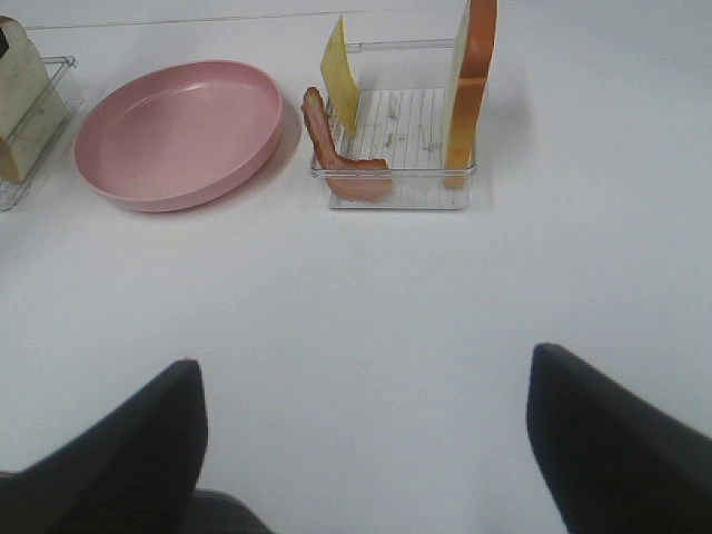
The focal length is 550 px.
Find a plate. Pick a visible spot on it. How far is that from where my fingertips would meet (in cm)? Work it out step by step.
Where the fingertips would meet: pixel (379, 434), depth ≈ 11.6 cm
Plate: pixel (179, 134), depth ≈ 56.9 cm
Ahead = object depth - fingertip depth = 56.9 - 11.6 = 45.3 cm
Right of the fingertips ≈ -18.4 cm
Down from the fingertips ≈ -15.4 cm
Straight-line distance = √(ahead² + right² + down²) = √(45.3² + (-18.4)² + (-15.4)²) = 51.3 cm
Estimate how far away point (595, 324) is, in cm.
38.3
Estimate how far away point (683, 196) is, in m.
0.447
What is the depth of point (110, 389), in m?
0.396
